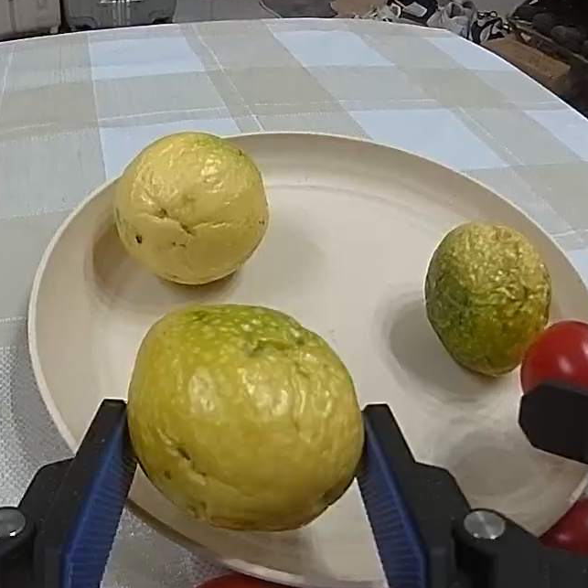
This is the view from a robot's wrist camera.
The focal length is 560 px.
the yellow-green fruit near (240, 407) depth (centimeters) = 10
the cream plate or the red tomato near (576, 353) farther away = cream plate
the yellow-green fruit near (240, 407) width across (centimeters) = 5
